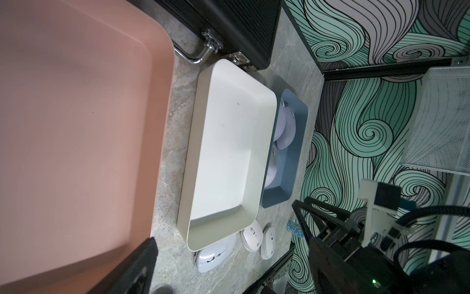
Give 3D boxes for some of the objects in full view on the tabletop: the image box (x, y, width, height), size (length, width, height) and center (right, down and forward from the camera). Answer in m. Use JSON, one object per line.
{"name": "white tray", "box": [177, 59, 100, 192], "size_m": [0.276, 0.187, 0.040], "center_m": [-0.006, 0.021, 0.307]}

